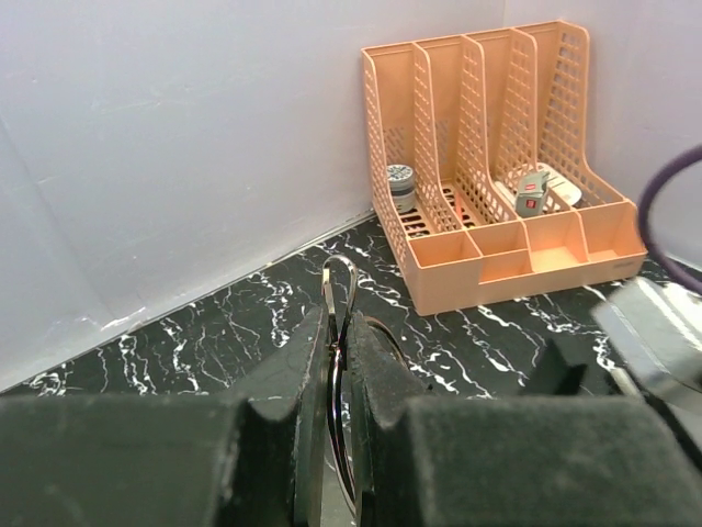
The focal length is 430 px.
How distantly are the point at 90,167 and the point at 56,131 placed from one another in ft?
0.175

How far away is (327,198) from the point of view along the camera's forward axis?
2.499 ft

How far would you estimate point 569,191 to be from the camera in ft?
2.299

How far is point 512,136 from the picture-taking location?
73.7cm

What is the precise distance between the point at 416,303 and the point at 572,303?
8.35 inches

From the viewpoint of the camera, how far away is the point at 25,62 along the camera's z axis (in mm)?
452

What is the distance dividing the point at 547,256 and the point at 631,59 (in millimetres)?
305

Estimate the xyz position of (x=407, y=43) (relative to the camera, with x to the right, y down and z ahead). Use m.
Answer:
(0.099, -0.344, 0.659)

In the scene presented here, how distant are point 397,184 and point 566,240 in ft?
0.921

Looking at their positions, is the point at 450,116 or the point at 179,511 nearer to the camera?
the point at 179,511

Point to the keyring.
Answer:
[341, 294]

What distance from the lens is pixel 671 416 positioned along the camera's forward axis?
169 millimetres

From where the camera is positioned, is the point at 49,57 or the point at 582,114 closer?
the point at 49,57

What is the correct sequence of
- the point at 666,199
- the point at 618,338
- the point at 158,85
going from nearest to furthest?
the point at 618,338
the point at 158,85
the point at 666,199

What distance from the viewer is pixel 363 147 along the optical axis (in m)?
0.753

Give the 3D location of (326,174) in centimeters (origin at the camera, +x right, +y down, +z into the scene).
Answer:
(-2.8, -15.8, 73.5)

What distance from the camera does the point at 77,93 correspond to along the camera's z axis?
1.605 feet

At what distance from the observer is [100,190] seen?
550 millimetres
